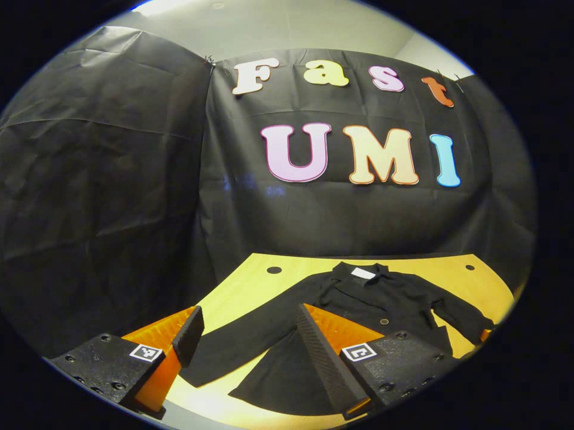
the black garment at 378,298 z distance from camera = 16.8 in.
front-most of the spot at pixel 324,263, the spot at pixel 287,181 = The spot at pixel 324,263.
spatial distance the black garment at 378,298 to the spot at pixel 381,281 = 3.6 in.
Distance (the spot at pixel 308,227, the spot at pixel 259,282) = 14.8 in.
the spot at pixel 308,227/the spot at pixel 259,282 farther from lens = The spot at pixel 308,227.
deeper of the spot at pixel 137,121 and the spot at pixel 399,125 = The spot at pixel 399,125.
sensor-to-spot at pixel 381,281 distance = 19.9 in.
